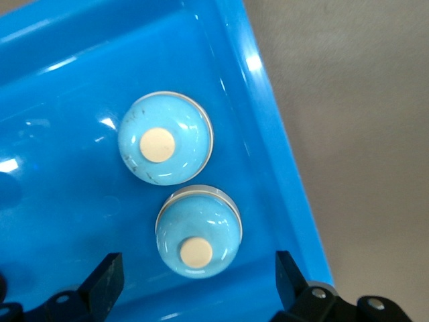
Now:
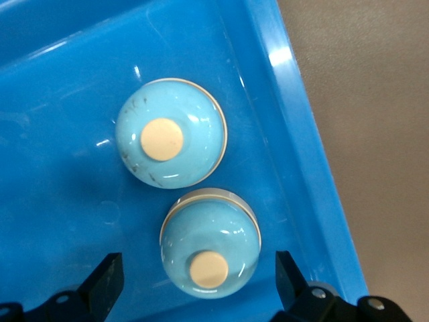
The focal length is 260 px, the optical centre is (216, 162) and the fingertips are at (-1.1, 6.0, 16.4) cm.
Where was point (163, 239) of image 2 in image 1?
[158, 229]
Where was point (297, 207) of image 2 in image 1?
[272, 201]
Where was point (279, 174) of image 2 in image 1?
[257, 173]
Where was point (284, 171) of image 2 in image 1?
[261, 170]
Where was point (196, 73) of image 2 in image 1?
[187, 85]
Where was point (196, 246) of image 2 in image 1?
[186, 233]
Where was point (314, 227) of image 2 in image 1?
[285, 218]
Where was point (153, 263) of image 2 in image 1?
[150, 250]
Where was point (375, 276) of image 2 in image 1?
[339, 262]
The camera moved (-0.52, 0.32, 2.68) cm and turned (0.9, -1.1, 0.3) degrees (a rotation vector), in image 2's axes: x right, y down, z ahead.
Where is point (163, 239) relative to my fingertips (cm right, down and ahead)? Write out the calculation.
Same point in image 1: (158, 229)
Lens distortion: small
Without the rotation = (158, 229) rotated by (-0.9, 1.1, -0.3) degrees = (163, 233)
Parallax in y = 233 − 239 = -6 px, too small to triangulate
Estimated depth ≈ 14.8 cm
Right of the camera = (x − centre x) × depth / focal length = (163 − 216) × 14.8 / 260 = -3.0 cm
Down from the camera = (y − centre y) × depth / focal length = (239 − 162) × 14.8 / 260 = 4.4 cm
From the fingertips = (right, down, depth) − fingertips = (-3.0, 4.4, 14.8) − (-1.1, 6.0, 16.4) = (-1.9, -1.6, -1.6) cm
Would closing now pinch that exact spot? maybe
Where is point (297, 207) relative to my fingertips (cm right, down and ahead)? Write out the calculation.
Same point in image 1: (272, 201)
Lens distortion: small
Without the rotation = (272, 201) rotated by (-0.9, 1.1, -0.3) degrees = (278, 205)
Parallax in x = 278 − 297 = -19 px
Pixels from centre = 278 − 216 = 62 px
Depth = (focal length × move right − pixels from centre × move ahead) / parallax = (260 × (-0.52) − 62 × 2.68) / (-19) = (-135.2 − 166.16) / (-19) = -301.36 / (-19) = 15.9 cm
Right of the camera = (x − centre x) × depth / focal length = (297 − 216) × 15.9 / 260 = 5.0 cm
Down from the camera = (y − centre y) × depth / focal length = (207 − 162) × 15.9 / 260 = 2.8 cm
From the fingertips = (right, down, depth) − fingertips = (5.0, 2.8, 15.9) − (-1.1, 6.0, 16.4) = (6.1, -3.2, -0.5) cm
Would closing now pinch that exact spot? no
